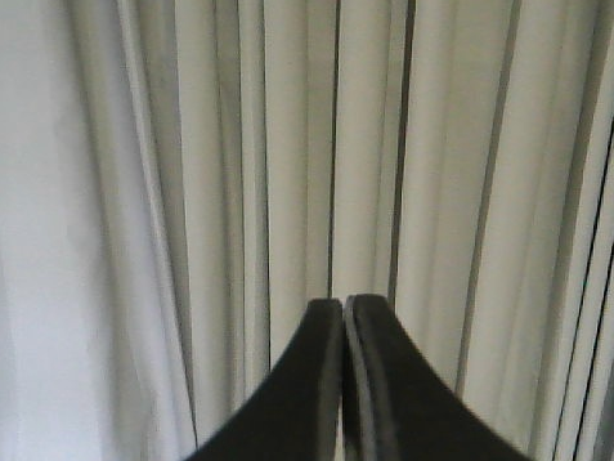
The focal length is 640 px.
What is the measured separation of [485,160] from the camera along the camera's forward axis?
1.035m

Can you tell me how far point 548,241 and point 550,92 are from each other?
0.889ft

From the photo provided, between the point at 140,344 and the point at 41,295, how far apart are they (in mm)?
200

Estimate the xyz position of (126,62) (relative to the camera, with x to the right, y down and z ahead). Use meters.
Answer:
(-0.263, -0.248, 0.946)

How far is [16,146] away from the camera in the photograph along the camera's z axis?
0.951 metres

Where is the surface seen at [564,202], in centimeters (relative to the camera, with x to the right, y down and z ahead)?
(43.5, -4.6, 105.4)

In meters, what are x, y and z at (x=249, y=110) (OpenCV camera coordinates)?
(-0.088, -0.185, 0.978)

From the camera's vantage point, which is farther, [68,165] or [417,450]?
[68,165]

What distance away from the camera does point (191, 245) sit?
42.76 inches

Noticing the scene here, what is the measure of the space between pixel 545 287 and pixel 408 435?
1123 millimetres

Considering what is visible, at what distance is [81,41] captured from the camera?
2.988ft

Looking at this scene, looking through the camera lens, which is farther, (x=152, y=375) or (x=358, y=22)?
(x=152, y=375)

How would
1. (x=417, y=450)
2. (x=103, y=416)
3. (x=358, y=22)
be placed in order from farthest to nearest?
(x=103, y=416) > (x=358, y=22) > (x=417, y=450)

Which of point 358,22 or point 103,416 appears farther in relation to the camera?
point 103,416

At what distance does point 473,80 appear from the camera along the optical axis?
97.1 centimetres

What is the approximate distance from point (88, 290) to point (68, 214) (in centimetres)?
12.3

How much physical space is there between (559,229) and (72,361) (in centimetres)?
82.4

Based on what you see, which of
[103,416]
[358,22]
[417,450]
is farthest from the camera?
[103,416]

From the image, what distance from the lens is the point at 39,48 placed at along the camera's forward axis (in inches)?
35.05

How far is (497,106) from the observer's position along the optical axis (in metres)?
0.988

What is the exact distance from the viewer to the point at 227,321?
118.3 centimetres

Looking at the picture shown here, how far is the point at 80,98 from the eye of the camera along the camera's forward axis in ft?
3.052

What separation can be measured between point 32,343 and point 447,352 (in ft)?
2.318
